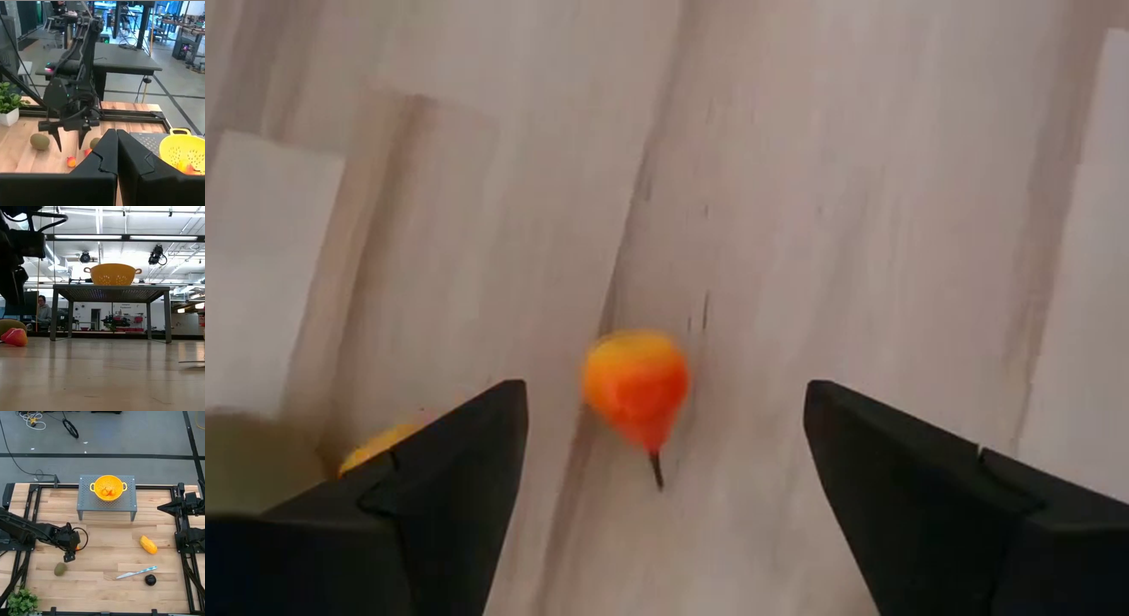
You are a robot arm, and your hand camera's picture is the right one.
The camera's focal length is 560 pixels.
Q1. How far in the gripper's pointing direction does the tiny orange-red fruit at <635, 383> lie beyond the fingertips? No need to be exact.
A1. 3 cm.

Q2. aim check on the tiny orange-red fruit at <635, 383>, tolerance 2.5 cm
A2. Yes.

